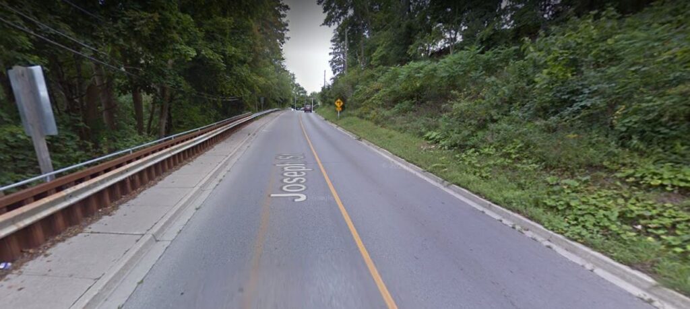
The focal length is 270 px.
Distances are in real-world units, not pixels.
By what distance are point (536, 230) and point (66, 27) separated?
416 inches

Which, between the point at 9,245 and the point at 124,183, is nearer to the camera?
the point at 9,245

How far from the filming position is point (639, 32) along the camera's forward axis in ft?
23.2

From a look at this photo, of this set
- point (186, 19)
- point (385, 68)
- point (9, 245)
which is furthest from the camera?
point (385, 68)

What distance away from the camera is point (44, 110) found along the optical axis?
3.95 meters

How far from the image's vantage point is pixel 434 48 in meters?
19.8

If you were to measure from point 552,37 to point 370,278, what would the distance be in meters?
10.6

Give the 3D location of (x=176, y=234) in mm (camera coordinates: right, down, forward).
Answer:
(-2563, 1217, 4160)

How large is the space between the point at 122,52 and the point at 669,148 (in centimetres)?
1446

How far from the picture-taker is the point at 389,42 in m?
22.8

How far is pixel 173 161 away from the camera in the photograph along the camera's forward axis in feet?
26.9

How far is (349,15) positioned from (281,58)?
10.3m

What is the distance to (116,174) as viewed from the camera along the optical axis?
16.9 ft

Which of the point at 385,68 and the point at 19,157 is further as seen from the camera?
the point at 385,68

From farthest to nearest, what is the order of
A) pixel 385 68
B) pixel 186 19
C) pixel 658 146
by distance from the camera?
pixel 385 68 → pixel 186 19 → pixel 658 146

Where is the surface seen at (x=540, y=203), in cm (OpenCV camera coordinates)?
(347, 87, 485)

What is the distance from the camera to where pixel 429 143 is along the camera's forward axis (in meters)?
11.2

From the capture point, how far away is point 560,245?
150 inches

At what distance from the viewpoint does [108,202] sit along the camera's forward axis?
4.94 m

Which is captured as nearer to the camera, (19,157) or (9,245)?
(9,245)

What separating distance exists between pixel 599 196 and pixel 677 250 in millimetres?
1553

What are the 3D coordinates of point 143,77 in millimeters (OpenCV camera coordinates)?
(-8074, -3111, 11000)

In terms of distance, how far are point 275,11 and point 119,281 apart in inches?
782
